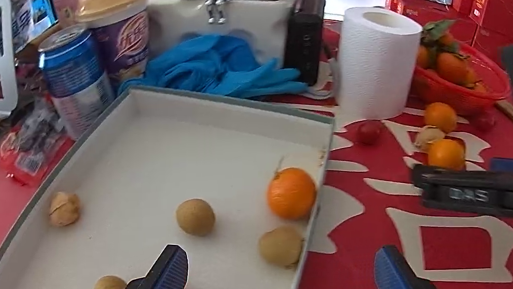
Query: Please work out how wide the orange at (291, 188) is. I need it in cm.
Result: 3.3
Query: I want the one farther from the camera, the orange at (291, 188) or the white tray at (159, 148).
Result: white tray
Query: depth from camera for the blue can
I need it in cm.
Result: 22.5
